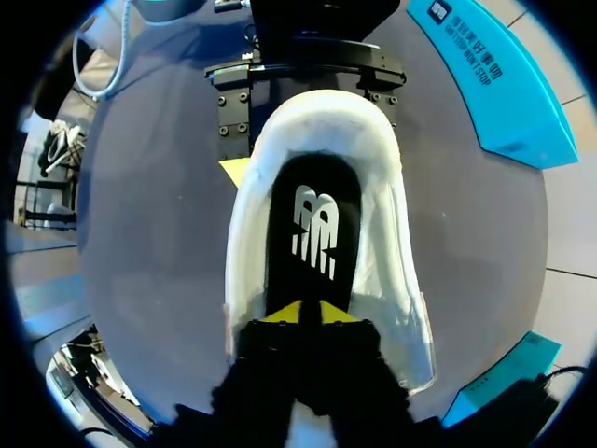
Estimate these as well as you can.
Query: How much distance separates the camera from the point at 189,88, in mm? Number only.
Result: 154
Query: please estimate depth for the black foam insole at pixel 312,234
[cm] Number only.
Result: 12.4
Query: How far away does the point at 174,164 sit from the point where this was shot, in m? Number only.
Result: 0.156
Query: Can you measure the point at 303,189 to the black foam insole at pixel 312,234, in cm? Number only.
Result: 2.9
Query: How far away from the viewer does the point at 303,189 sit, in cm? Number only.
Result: 12.1
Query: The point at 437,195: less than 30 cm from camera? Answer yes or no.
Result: yes
